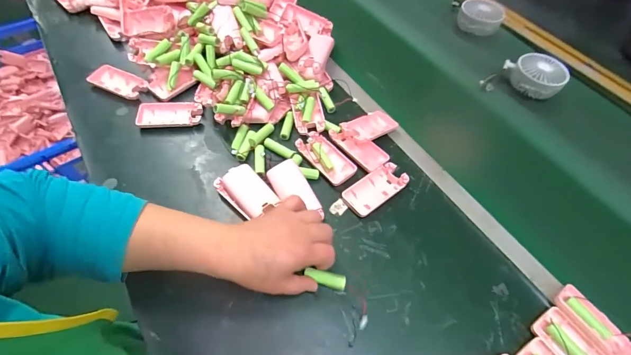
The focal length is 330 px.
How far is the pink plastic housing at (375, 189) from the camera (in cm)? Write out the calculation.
Endpoints: (353, 211), (405, 173)
True size ~ 9.2 cm
Size in the image = sqrt((405 - 353)**2 + (211 - 173)**2) = 64 px
Distance from the camera = focal length * true size / size in the image = 330 * 9.2 / 64 = 47.4 cm
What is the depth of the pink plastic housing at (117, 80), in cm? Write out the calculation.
Endpoints: (94, 70), (145, 91)
True size ~ 9.2 cm
Size in the image = sqrt((145 - 94)**2 + (91 - 70)**2) = 55 px
Distance from the camera = focal length * true size / size in the image = 330 * 9.2 / 55 = 55.2 cm
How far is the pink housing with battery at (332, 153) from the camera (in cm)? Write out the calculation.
Endpoints: (299, 138), (344, 182)
True size ~ 9.2 cm
Size in the image = sqrt((344 - 299)**2 + (182 - 138)**2) = 63 px
Distance from the camera = focal length * true size / size in the image = 330 * 9.2 / 63 = 48.2 cm
